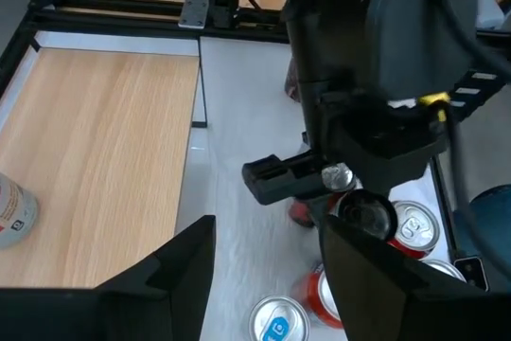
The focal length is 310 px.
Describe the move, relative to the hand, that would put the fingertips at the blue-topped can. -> Measured from the fingertips in the gripper frame, the blue-topped can lies 0.024 m to the right, 0.151 m down and 0.105 m forward.
